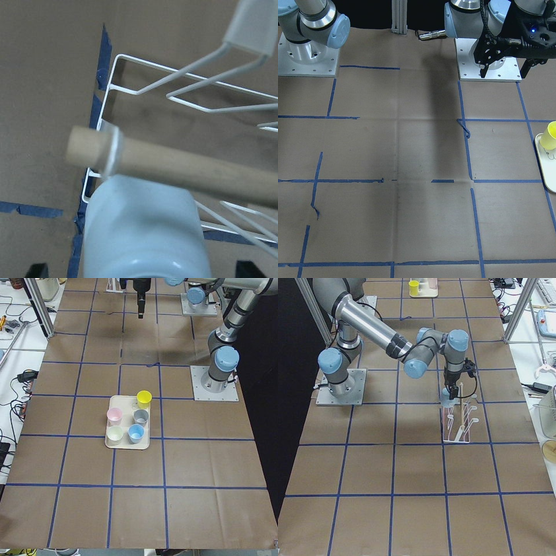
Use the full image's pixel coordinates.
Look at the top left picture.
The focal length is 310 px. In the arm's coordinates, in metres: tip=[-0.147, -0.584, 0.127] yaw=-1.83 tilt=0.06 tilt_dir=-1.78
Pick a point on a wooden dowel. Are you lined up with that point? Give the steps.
Wooden dowel: at (202, 165)
Where the gripper would land: (140, 271)
Error right in the picture: about 0.015 m
Error up in the picture: about 0.061 m
Picture right, in the arm's axes = (cos(yaw), sin(yaw)) = (cos(-1.83), sin(-1.83)) = (-0.256, -0.967)
Picture up, in the arm's axes = (-sin(yaw), cos(yaw)) = (0.967, -0.256)
Move = error right * picture right + error up * picture up = 0.015 * (-0.256, -0.967) + 0.061 * (0.967, -0.256) = (0.055, -0.030) m
New position = tip + move = (-0.147, -0.584) + (0.055, -0.030) = (-0.092, -0.614) m
Distance to move = sqrt(0.055^2 + (-0.030)^2) = 0.063 m
Lined up (within 0.02 m)? 0.063 >= 0.02, so no
